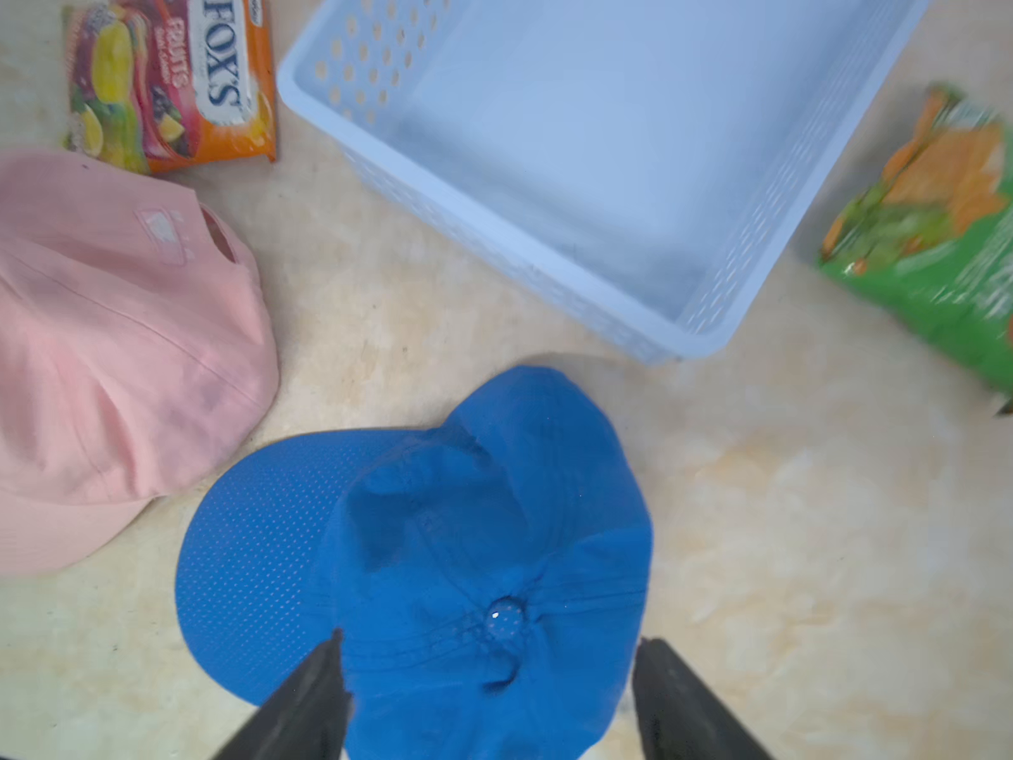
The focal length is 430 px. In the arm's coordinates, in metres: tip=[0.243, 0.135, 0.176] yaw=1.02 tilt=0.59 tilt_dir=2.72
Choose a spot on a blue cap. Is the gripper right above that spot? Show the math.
Blue cap: at (458, 542)
Where the gripper would land: (511, 570)
Offset right in the image ~ -0.021 m
Offset up in the image ~ 0.009 m
Image right, in the arm's axes = (cos(yaw), sin(yaw)) = (cos(1.02), sin(1.02)) = (0.523, 0.852)
Image up, in the arm's axes = (-sin(yaw), cos(yaw)) = (-0.852, 0.523)
Move = offset right * image right + offset up * image up = -0.021 * (0.523, 0.852) + 0.009 * (-0.852, 0.523) = (-0.019, -0.013) m
Target = tip + move = (0.243, 0.135) + (-0.019, -0.013) = (0.224, 0.122) m
Length of the move = sqrt((-0.019)**2 + (-0.013)**2) = 0.023 m
Lined up (within 0.02 m)? 0.023 >= 0.02, so no
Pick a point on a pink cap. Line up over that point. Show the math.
Pink cap: at (82, 323)
Where the gripper would land: (511, 570)
Offset right in the image ~ -0.203 m
Offset up in the image ~ 0.097 m
Image right, in the arm's axes = (cos(yaw), sin(yaw)) = (cos(1.02), sin(1.02)) = (0.523, 0.852)
Image up, in the arm's axes = (-sin(yaw), cos(yaw)) = (-0.852, 0.523)
Move = offset right * image right + offset up * image up = -0.203 * (0.523, 0.852) + 0.097 * (-0.852, 0.523) = (-0.189, -0.122) m
Target = tip + move = (0.243, 0.135) + (-0.189, -0.122) = (0.054, 0.013) m
Length of the move = sqrt((-0.189)**2 + (-0.122)**2) = 0.225 m
Lined up to begin with (within 0.02 m)? 0.225 >= 0.02, so no
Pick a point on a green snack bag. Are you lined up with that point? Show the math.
Green snack bag: at (973, 244)
Where the gripper would land: (511, 570)
Offset right in the image ~ 0.226 m
Offset up in the image ~ 0.141 m
Image right, in the arm's axes = (cos(yaw), sin(yaw)) = (cos(1.02), sin(1.02)) = (0.523, 0.852)
Image up, in the arm's axes = (-sin(yaw), cos(yaw)) = (-0.852, 0.523)
Move = offset right * image right + offset up * image up = 0.226 * (0.523, 0.852) + 0.141 * (-0.852, 0.523) = (-0.002, 0.266) m
Target = tip + move = (0.243, 0.135) + (-0.002, 0.266) = (0.241, 0.401) m
Length of the move = sqrt((-0.002)**2 + 0.266**2) = 0.266 m
Lined up (within 0.02 m)? 0.266 >= 0.02, so no
